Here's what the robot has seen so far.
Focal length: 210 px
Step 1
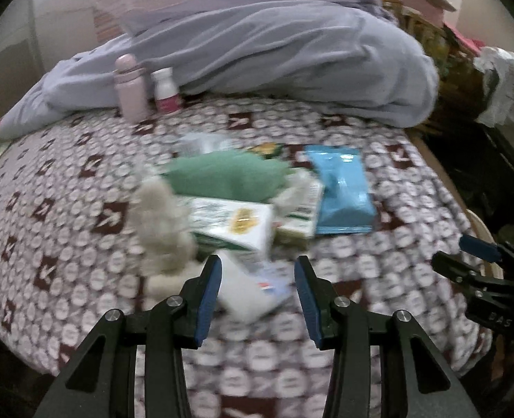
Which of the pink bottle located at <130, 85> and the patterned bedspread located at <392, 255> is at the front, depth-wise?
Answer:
The patterned bedspread.
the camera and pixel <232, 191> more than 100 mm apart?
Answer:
Yes.
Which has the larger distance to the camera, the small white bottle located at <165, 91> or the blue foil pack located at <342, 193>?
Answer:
The small white bottle.
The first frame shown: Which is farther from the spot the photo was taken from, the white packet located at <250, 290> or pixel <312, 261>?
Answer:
Pixel <312, 261>.
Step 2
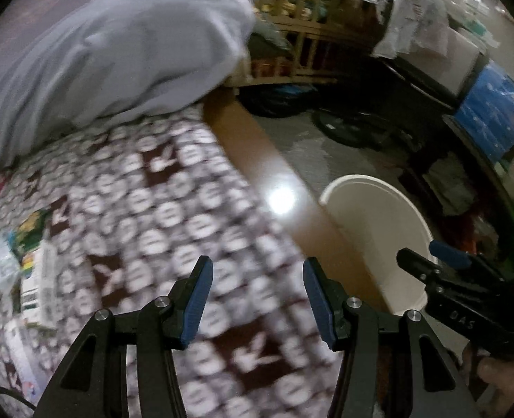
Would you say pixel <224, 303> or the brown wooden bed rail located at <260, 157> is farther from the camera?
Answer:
The brown wooden bed rail located at <260, 157>.
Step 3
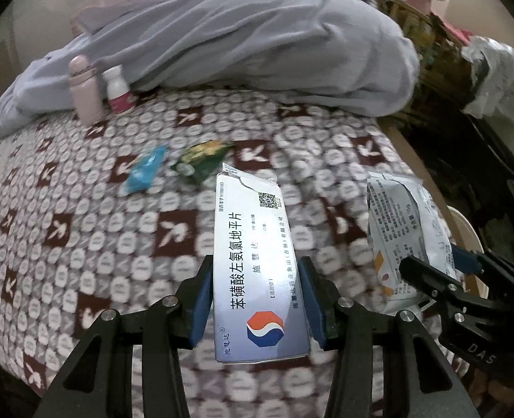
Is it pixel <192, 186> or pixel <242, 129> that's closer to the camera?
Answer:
Pixel <192, 186>.
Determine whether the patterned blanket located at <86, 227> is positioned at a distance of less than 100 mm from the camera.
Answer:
No.
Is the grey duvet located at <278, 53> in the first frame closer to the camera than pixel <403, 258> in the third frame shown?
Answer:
No.
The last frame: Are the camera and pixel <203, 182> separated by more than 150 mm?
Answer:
Yes.
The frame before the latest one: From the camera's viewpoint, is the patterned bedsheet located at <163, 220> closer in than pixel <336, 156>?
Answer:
Yes.
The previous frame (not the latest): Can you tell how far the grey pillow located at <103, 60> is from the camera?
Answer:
154 mm.
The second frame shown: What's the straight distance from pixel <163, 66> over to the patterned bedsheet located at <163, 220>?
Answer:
190 mm.
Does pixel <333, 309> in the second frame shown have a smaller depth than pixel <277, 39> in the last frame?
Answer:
Yes.
